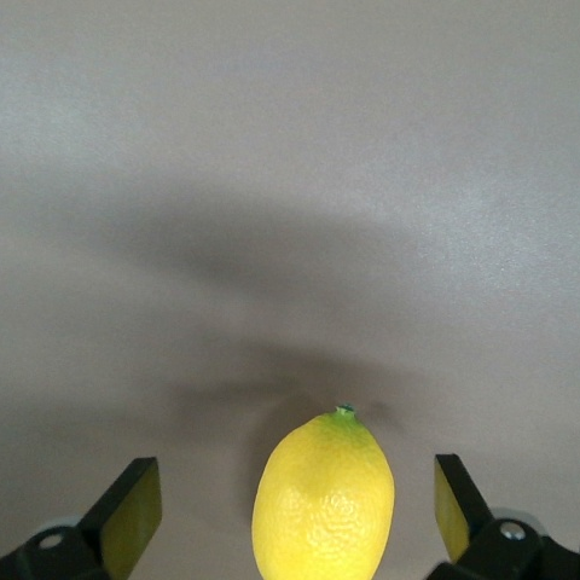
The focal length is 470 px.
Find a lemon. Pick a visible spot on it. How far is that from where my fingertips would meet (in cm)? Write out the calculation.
Where the fingertips would meet: pixel (298, 462), depth ≈ 16.4 cm
Lemon: pixel (324, 494), depth ≈ 17.4 cm
Forward = object depth - fingertip depth = 17.4 - 16.4 = 1.0 cm
Right of the fingertips ≈ 0.9 cm
Down from the fingertips ≈ 1.6 cm
Straight-line distance = √(forward² + right² + down²) = √(1.0² + 0.9² + 1.6²) = 2.1 cm
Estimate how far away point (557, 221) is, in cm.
21.8
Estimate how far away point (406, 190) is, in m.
0.221
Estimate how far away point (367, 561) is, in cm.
17.6
